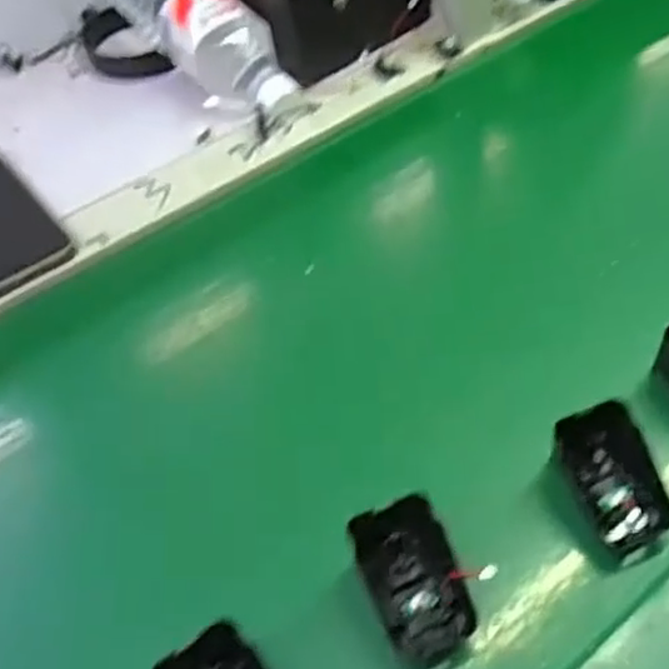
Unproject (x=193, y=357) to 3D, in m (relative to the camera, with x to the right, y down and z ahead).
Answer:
(-0.122, 0.019, 0.715)

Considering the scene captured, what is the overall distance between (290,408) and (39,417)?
0.23m

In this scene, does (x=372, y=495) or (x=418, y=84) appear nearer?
(x=418, y=84)

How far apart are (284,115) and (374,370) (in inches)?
11.23

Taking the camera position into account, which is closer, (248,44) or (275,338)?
(248,44)

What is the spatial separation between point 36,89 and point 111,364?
0.26 m

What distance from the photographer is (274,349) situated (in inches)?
30.05

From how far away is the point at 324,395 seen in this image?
2.612ft

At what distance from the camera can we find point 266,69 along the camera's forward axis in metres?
0.64

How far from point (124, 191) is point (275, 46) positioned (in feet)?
0.56

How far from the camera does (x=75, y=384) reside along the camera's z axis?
2.108ft

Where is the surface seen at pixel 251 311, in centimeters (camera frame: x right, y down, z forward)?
(-7.5, -2.1, 75.7)

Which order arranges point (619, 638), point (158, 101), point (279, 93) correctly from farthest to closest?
point (158, 101) > point (279, 93) > point (619, 638)

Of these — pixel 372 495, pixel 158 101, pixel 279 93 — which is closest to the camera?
pixel 279 93

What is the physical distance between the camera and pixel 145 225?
0.60 metres

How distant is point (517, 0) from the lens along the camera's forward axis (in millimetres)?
701

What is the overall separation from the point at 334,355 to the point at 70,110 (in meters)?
0.32

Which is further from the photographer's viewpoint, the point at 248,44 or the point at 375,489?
the point at 375,489

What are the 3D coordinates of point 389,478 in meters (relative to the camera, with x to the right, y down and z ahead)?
(0.056, 0.146, 0.830)

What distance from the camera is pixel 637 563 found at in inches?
15.83

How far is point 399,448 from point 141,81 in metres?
0.43

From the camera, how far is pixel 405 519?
0.39m

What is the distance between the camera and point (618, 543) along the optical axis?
0.40 meters
